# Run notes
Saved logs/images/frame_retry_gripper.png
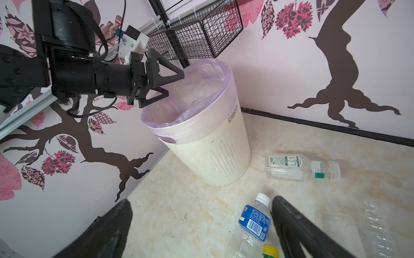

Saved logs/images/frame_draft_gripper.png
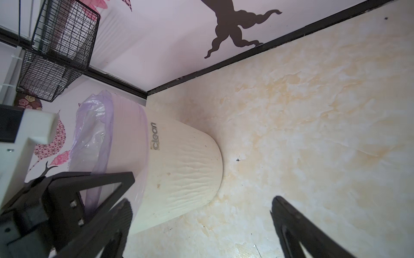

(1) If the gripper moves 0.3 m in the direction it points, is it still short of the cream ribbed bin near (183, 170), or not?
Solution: No
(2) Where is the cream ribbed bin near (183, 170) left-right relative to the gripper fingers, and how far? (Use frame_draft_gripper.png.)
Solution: For the cream ribbed bin near (183, 170): 0.031 m to the left.
